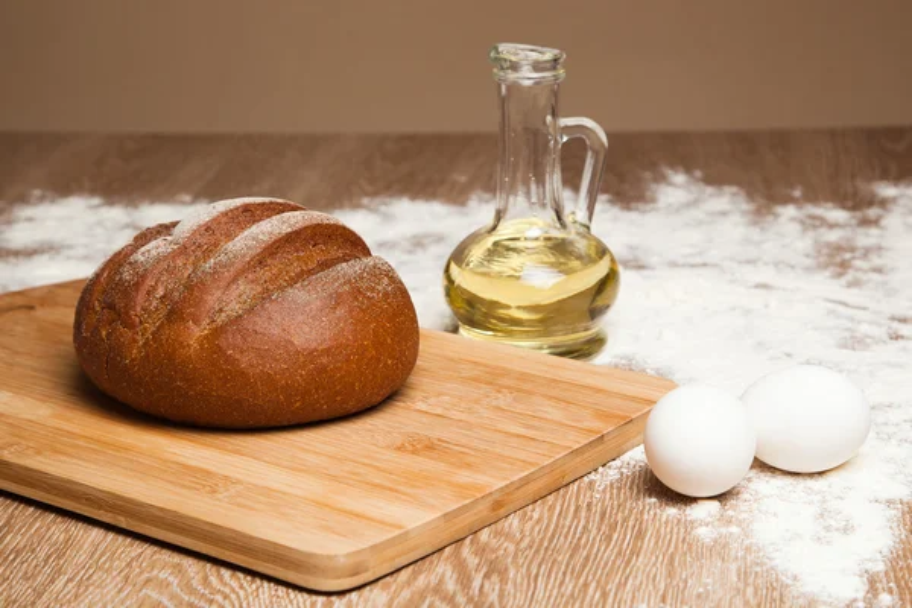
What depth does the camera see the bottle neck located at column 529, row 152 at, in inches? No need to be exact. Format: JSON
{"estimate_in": 41}
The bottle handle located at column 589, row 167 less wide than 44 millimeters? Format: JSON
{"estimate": true}
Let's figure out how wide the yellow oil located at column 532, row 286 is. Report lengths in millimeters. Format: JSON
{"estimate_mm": 92}
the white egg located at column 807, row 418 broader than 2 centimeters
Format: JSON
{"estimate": true}
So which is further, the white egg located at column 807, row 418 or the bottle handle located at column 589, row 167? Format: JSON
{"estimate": "bottle handle"}
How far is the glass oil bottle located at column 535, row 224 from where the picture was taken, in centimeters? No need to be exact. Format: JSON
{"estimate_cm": 106}
